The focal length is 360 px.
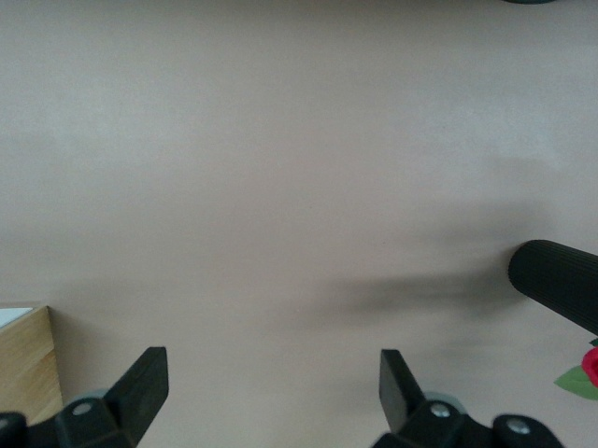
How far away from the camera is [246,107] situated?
490 millimetres

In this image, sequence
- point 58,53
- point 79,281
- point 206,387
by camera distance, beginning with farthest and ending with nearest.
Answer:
point 206,387
point 79,281
point 58,53

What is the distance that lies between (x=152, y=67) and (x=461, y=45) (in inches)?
16.34

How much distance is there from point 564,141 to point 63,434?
635mm

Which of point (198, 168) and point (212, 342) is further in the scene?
point (212, 342)

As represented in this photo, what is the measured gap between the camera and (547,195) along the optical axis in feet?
1.734

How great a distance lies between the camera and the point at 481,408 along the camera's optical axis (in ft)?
1.933

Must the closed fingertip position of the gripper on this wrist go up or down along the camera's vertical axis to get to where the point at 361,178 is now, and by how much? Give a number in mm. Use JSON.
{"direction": "up", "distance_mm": 126}

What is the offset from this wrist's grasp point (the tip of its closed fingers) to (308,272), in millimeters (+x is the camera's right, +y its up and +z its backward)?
(22, -9, -372)

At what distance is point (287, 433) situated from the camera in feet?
1.923

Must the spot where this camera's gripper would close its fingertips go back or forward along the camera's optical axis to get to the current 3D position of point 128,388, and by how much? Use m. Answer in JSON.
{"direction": "back", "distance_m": 0.045}

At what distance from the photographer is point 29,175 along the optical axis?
496mm

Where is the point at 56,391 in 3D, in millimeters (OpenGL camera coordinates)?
(-375, -255, -549)

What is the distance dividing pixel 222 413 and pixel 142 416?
509mm

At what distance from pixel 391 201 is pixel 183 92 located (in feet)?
1.065

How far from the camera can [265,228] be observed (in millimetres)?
522

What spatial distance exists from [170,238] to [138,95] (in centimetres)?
19.9

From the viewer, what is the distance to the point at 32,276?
1.713 feet

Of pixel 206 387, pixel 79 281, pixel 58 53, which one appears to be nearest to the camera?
pixel 58 53

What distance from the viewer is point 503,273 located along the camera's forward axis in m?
0.548

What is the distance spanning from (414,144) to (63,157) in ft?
1.600

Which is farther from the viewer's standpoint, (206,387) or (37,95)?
(206,387)

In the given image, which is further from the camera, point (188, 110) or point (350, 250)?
point (350, 250)

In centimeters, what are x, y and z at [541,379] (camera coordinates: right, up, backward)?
(39.1, -25.1, -58.3)

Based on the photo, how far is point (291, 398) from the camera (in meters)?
0.574

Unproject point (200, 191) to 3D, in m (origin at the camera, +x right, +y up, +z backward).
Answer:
(-0.142, 0.047, -0.508)

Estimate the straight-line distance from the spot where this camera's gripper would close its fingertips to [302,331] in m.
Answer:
0.403
